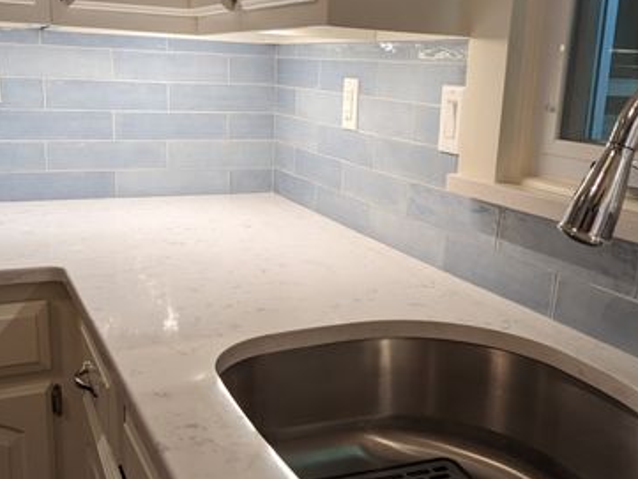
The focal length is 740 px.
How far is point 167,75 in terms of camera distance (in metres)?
1.98

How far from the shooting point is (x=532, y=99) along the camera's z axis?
120 centimetres

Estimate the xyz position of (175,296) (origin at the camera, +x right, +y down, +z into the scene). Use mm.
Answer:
(-228, 91, 1199)

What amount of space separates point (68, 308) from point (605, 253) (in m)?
0.95

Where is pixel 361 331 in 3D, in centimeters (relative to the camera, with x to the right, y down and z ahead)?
(6, 14, 109)

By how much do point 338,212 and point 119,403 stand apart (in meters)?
0.94

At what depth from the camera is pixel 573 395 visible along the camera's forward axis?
3.22 ft

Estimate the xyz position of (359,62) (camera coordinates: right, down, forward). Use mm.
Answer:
(91, -394, 1668)

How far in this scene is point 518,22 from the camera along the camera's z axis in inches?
45.6

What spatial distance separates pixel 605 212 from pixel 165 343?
59 cm

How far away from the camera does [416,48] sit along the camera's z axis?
1458mm

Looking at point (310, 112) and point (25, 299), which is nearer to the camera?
point (25, 299)

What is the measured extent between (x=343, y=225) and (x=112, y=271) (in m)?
0.62

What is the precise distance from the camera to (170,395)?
0.84 meters

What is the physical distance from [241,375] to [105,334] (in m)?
0.19

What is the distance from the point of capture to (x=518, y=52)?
1174 mm

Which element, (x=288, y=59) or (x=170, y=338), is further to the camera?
(x=288, y=59)

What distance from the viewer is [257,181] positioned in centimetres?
216

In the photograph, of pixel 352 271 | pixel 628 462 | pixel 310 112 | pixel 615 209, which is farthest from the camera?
pixel 310 112

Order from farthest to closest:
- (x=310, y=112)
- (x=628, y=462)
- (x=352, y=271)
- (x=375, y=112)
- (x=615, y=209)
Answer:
(x=310, y=112) > (x=375, y=112) > (x=352, y=271) > (x=628, y=462) > (x=615, y=209)

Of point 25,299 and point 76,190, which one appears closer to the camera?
point 25,299

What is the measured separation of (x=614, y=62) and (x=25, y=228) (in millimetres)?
1221

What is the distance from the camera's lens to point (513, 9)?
45.0 inches
